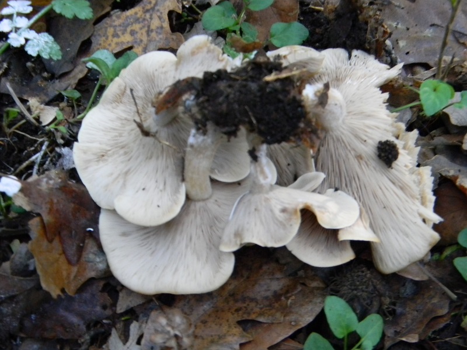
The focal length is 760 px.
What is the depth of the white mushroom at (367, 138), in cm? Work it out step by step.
Opposite edges: (344, 48), (395, 272)
True size ≈ 15.9 cm
Size in pixels = √((395 - 344)² + (272 - 48)²) = 230 px
Depth = focal length × true size / size in pixels = 760 × 15.9 / 230 = 52.5 cm
